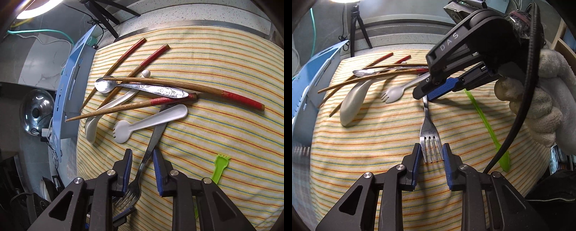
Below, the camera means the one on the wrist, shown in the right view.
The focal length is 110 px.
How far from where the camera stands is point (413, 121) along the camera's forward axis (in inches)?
5.69

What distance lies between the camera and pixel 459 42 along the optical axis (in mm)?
68

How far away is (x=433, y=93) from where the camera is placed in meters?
0.163

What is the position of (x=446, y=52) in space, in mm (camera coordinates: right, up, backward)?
(12, 54, -78)

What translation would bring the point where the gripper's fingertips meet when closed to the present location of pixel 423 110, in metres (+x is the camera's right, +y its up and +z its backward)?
(-0.012, 0.045, -0.025)

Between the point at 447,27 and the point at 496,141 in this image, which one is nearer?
the point at 496,141

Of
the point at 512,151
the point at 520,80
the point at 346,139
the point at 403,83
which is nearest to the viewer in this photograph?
the point at 520,80

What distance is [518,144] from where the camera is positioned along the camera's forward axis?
0.467ft

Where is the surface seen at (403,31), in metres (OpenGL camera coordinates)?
(-0.114, 0.349, -0.326)

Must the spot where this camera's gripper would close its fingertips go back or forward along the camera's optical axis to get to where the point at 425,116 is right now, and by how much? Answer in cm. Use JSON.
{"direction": "forward", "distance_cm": 2.0}

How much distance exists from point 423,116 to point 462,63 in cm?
8.6

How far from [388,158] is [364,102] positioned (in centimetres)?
9.5

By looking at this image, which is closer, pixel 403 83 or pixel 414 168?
pixel 414 168

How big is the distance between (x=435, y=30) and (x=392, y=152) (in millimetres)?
478

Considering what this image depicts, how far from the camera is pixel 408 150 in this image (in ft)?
0.398

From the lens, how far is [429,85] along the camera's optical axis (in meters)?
0.131

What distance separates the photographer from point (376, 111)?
0.471 ft

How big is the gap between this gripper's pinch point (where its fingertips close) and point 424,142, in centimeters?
1.1

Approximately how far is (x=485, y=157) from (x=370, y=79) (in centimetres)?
19.8

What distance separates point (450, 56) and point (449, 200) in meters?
0.146

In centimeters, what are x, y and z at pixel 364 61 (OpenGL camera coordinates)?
(-16.7, 14.1, -20.8)

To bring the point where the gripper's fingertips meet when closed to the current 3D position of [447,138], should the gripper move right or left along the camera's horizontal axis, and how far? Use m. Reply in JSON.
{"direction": "right", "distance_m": 0.019}

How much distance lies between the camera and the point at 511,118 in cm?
17.1

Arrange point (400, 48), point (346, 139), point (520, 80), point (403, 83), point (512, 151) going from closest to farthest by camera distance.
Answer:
point (520, 80), point (346, 139), point (512, 151), point (403, 83), point (400, 48)

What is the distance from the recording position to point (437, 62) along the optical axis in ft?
0.289

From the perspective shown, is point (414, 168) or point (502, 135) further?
point (502, 135)

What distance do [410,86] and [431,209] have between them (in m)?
0.179
